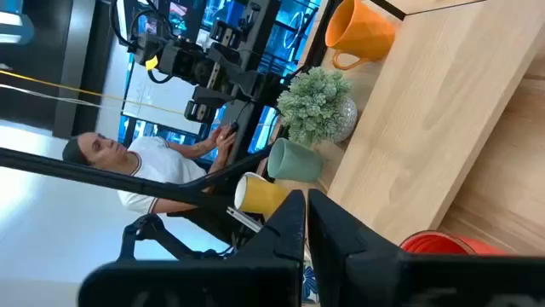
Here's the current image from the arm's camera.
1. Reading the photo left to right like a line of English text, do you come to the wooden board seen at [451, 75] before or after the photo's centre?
after
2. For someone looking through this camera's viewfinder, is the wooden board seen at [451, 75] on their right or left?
right
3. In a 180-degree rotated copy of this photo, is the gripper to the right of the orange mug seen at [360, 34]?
yes
